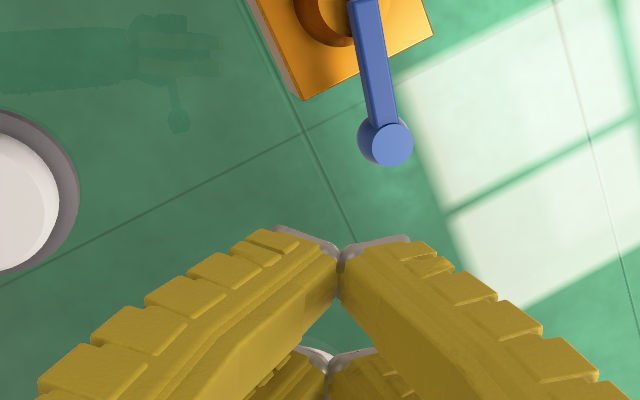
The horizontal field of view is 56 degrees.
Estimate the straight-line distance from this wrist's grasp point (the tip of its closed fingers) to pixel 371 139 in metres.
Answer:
0.194

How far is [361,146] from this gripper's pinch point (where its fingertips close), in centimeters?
20.3

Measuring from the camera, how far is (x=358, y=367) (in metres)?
0.140

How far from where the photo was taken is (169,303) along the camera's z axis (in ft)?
0.342

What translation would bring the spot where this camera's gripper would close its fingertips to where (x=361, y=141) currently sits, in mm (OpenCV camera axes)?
(20, -61, 192)

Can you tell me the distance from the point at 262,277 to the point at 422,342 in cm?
3.2

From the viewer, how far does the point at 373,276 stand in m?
0.122

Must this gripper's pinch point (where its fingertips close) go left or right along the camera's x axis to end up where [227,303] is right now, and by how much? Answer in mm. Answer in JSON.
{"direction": "left", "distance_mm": 19}

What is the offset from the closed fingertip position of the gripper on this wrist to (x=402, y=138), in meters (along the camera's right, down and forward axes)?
(0.042, -0.062, 0.185)

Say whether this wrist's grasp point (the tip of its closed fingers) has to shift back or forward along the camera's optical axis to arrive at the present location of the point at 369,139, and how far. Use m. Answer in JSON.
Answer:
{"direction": "forward", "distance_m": 0.184}

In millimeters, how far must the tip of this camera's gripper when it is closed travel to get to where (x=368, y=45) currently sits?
199

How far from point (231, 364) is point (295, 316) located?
0.021 metres

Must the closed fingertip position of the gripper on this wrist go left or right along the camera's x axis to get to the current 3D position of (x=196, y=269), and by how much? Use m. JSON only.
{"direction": "left", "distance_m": 0.026}

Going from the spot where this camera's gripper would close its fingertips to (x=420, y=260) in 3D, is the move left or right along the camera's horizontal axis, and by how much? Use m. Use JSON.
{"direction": "right", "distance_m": 0.018}

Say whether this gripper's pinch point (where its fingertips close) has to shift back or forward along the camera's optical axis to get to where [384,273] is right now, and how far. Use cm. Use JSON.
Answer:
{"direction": "back", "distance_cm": 2.1}

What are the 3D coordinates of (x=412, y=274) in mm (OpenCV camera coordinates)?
(19, 15, 122)

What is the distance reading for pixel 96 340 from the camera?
0.311ft

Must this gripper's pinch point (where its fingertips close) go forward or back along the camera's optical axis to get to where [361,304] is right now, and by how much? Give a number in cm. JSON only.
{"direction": "back", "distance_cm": 2.0}

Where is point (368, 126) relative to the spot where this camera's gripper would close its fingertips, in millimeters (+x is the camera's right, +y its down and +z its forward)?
(24, -69, 189)
